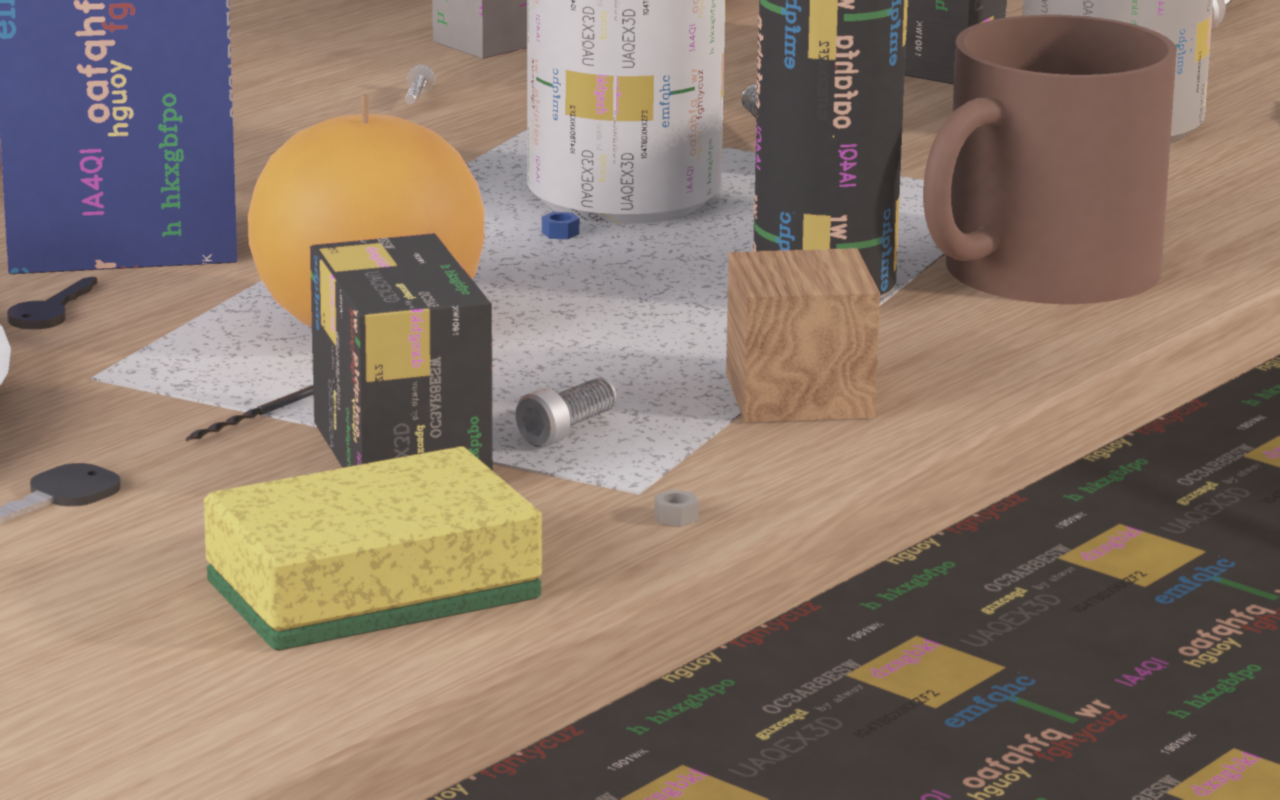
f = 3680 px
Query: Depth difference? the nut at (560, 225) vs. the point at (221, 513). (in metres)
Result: about 0.31 m
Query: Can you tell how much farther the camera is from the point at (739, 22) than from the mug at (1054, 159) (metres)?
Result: about 0.36 m
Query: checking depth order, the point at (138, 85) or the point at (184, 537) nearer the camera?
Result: the point at (184, 537)
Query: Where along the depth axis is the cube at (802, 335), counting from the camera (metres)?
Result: about 1.23 m
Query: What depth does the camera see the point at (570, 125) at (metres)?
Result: about 1.41 m
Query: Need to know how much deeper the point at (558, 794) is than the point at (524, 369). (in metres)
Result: about 1.11 m
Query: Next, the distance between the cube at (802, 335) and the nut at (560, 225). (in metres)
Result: about 0.20 m
